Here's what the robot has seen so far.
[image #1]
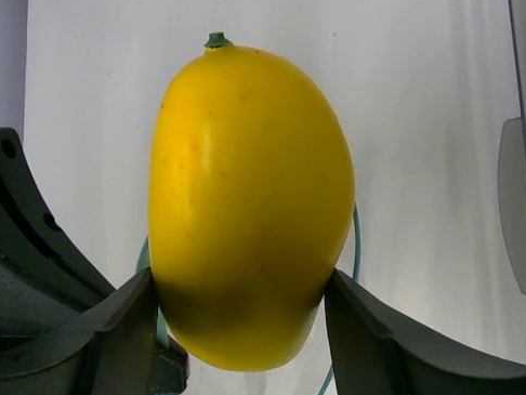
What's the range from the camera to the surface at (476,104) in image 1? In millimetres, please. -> 316 mm
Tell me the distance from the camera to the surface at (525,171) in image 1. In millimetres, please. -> 216 mm
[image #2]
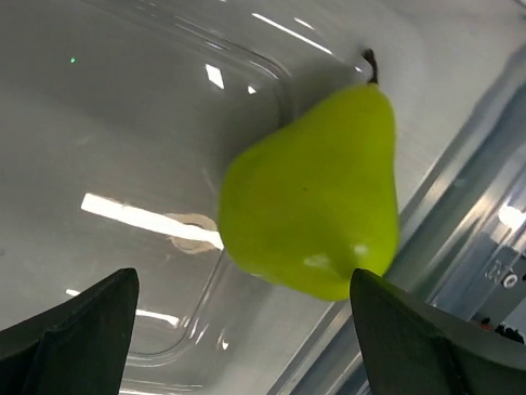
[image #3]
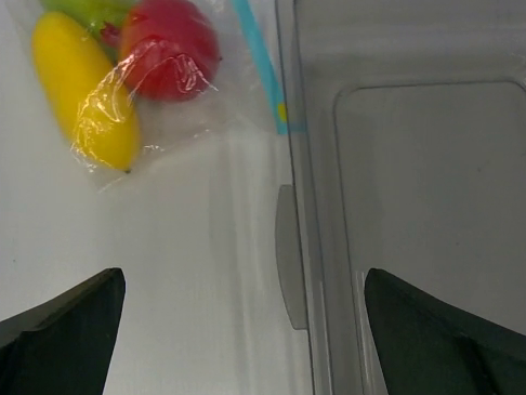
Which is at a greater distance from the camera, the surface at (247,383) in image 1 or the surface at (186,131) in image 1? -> the surface at (247,383) in image 1
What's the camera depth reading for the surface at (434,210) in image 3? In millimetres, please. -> 369 mm
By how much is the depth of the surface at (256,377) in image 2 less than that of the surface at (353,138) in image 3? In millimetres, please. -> 94 mm
